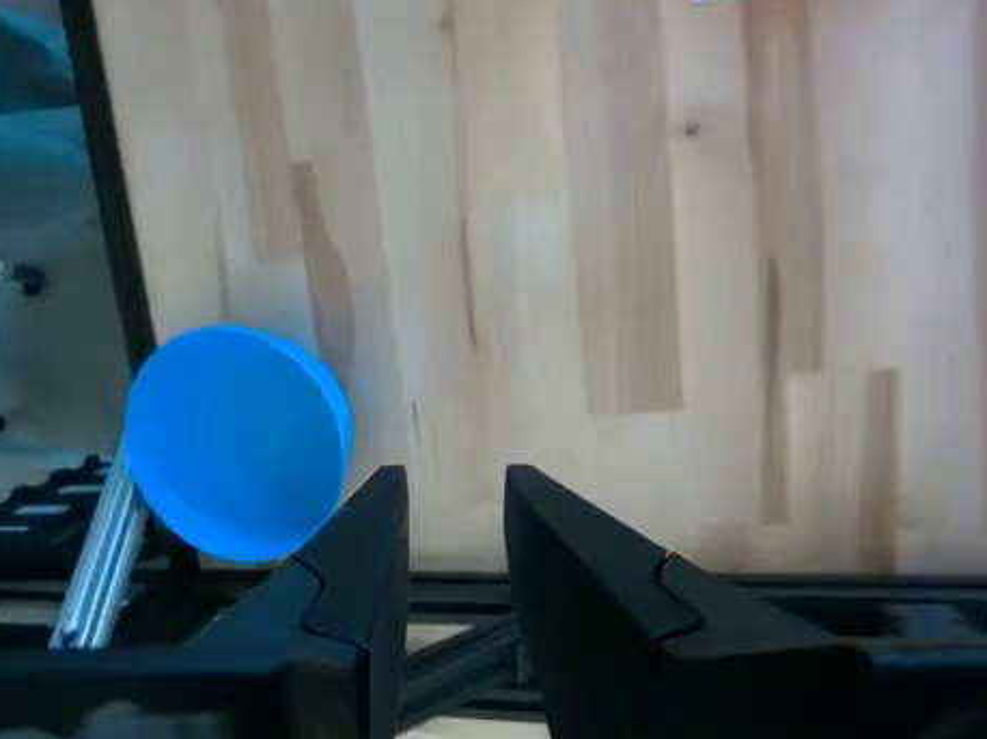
The span of the blue bowl from edge to edge is 11.7 cm.
